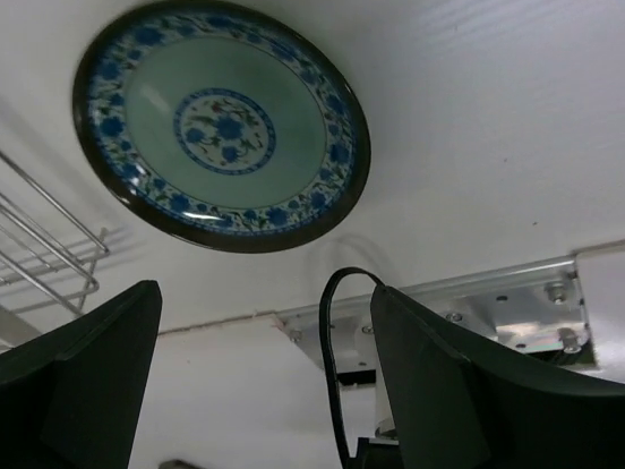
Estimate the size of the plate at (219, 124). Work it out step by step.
Real size ~ 14.6 cm
Edges: (77, 71), (365, 179)
Size in the image = sqrt((365 - 77)**2 + (179 - 71)**2) = 308 px
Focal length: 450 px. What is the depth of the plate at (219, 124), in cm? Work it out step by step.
Depth = focal length * real size / size in the image = 450 * 14.6 / 308 = 21.3 cm
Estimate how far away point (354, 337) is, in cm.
32.4
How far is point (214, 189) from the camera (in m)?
0.26
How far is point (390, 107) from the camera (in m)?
0.21
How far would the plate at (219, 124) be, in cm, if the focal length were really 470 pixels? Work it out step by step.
Depth = focal length * real size / size in the image = 470 * 14.6 / 308 = 22.3 cm
